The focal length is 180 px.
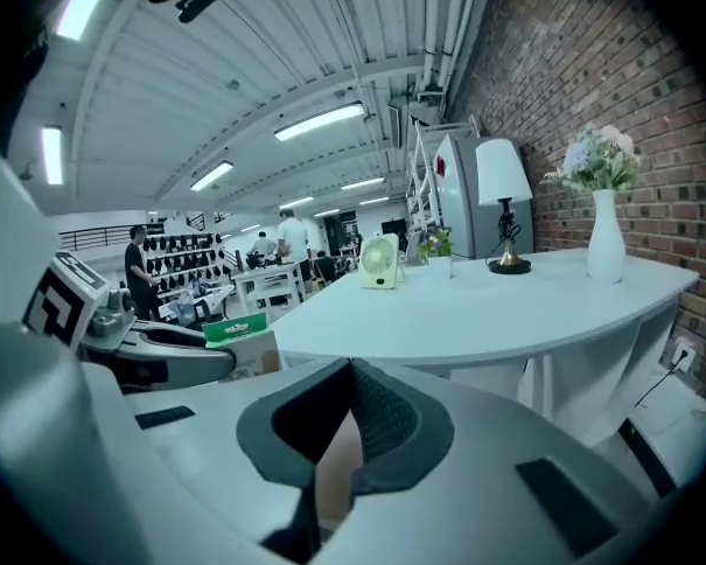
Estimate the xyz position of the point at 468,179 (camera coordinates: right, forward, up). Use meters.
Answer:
(0.753, 0.921, 0.657)

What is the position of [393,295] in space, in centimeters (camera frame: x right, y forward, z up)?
(10.0, 42.8, -3.3)

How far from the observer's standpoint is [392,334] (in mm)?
262

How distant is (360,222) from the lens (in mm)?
4872

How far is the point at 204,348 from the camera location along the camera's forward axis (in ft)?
0.417

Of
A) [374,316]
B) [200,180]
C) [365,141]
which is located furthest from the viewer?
[365,141]

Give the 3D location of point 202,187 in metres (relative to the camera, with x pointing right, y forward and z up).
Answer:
(-3.045, 2.607, 1.888)

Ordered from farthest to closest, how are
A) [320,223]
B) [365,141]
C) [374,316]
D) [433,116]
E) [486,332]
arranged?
[320,223] → [365,141] → [433,116] → [374,316] → [486,332]

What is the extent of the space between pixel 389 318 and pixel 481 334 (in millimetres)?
155

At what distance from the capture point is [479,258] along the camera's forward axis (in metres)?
1.032

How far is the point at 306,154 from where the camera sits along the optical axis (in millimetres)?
3231

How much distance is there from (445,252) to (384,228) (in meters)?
4.565

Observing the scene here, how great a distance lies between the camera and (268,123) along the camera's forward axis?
191.9 centimetres

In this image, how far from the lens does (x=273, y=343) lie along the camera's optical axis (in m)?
0.179

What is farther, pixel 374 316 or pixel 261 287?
pixel 261 287

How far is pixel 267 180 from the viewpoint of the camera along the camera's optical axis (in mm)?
3920

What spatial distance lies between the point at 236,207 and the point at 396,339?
5.929 m

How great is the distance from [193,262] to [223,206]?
2.069m

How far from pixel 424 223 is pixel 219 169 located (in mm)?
3486

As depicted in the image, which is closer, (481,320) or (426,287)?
(481,320)

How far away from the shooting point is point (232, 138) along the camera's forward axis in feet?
5.970

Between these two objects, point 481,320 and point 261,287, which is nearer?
point 481,320

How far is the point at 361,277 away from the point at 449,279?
265mm
